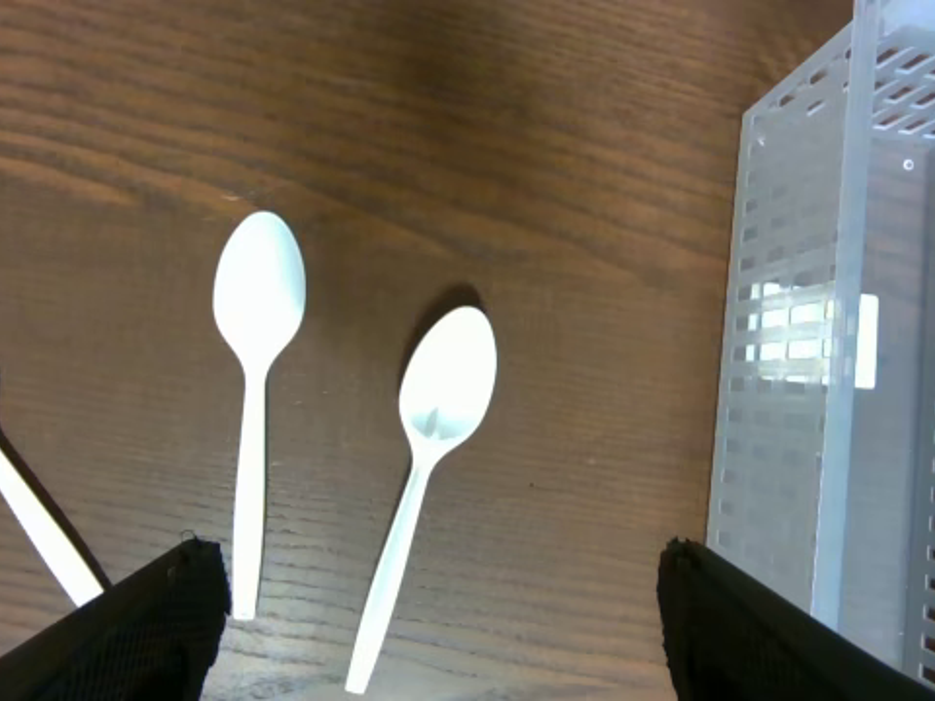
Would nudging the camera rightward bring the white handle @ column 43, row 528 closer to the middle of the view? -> no
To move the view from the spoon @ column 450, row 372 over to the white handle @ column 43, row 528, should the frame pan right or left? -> left
